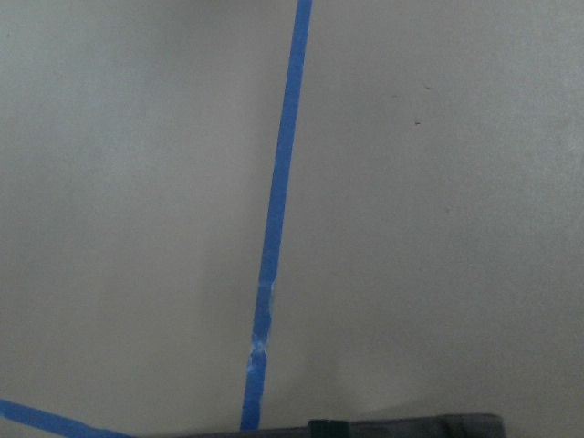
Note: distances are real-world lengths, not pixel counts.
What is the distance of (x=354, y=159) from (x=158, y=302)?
0.463ft

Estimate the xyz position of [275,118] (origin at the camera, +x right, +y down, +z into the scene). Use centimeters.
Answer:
(-1.1, -6.1, 25.8)

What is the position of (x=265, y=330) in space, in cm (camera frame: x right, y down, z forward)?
(-1.5, 6.0, 22.4)

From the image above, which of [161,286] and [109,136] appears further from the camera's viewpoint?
[109,136]

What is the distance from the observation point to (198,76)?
0.941ft

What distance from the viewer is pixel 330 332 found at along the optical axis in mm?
213

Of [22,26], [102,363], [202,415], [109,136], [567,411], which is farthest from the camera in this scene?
[22,26]

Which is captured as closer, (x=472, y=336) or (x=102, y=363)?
(x=472, y=336)

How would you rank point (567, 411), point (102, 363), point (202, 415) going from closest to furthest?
point (567, 411) → point (202, 415) → point (102, 363)

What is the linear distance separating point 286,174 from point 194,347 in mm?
110

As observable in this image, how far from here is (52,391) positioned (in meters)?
0.26

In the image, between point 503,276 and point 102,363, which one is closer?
point 503,276

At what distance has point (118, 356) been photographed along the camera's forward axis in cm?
24.8

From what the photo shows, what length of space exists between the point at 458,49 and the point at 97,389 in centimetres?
28.3

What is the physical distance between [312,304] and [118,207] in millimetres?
148

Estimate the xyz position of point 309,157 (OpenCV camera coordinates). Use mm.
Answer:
(10, -35, 243)

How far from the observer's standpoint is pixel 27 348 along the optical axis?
0.27m

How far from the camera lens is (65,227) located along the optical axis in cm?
28.8

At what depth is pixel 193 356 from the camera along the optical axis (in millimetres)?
233

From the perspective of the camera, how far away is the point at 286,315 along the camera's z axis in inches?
8.75

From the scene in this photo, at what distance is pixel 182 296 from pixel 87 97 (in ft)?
0.59

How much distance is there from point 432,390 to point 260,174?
14.5 centimetres

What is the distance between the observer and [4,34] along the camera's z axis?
1.223 ft
